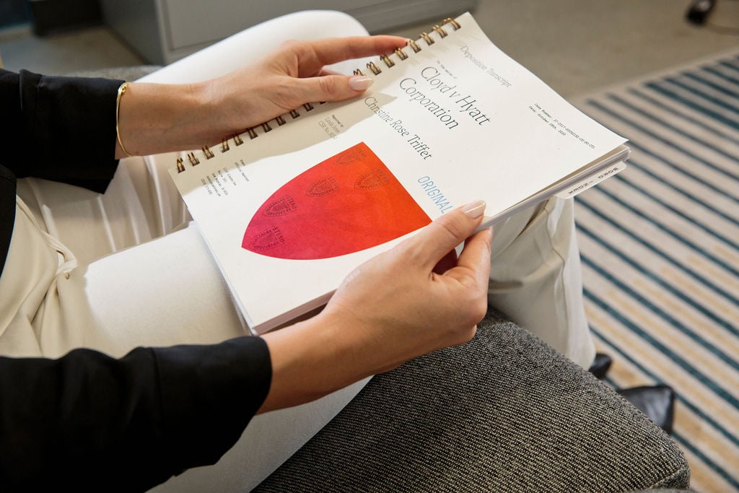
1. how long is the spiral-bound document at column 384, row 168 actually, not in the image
30.3 centimetres.
